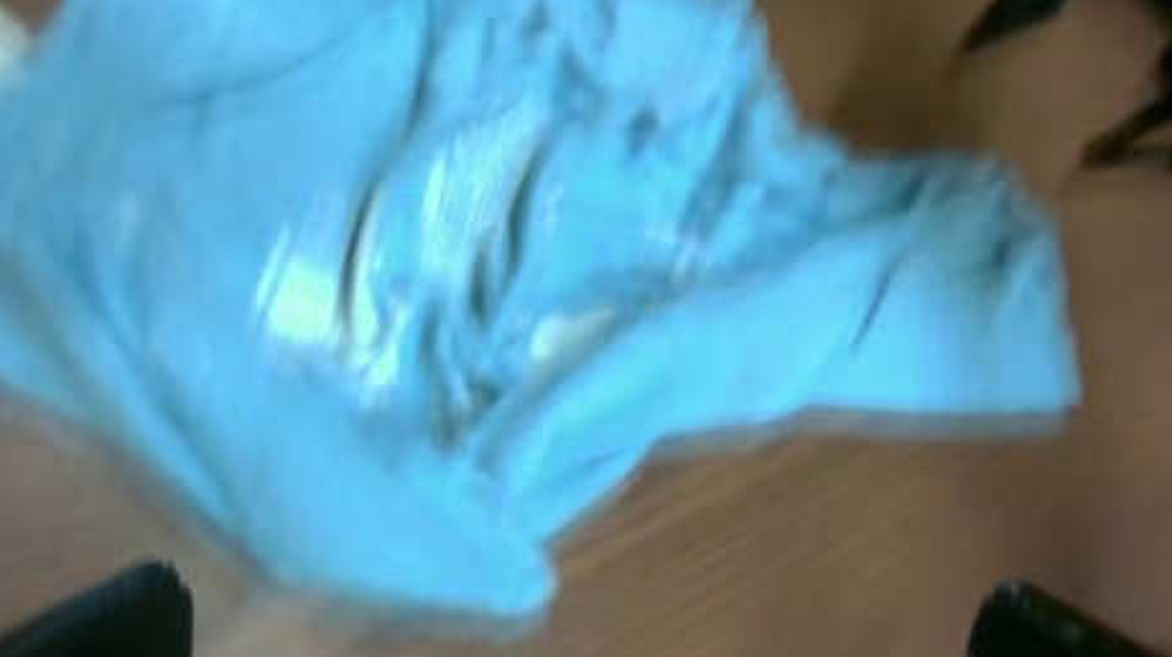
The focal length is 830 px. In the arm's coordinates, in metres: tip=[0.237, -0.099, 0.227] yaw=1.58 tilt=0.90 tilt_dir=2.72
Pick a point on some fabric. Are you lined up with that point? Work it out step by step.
Fabric: at (388, 222)
Going straight down, the gripper lands at: (275, 600)
Gap right in the image ≈ 0.026 m
Gap up in the image ≈ 0.154 m
Image right, in the arm's axes = (cos(yaw), sin(yaw)) = (cos(1.58), sin(1.58)) = (-0.009, 1.000)
Image up, in the arm's axes = (-sin(yaw), cos(yaw)) = (-1.000, -0.009)
Move = gap right × image right + gap up × image up = 0.026 × (-0.009, 1.000) + 0.154 × (-1.000, -0.009) = (-0.154, 0.025) m
New position = tip + move = (0.237, -0.099) + (-0.154, 0.025) = (0.083, -0.074) m
Distance to move = √((-0.154)² + 0.025²) = 0.156 m
Lined up (within 0.02 m)? 0.156 ≥ 0.02, so no
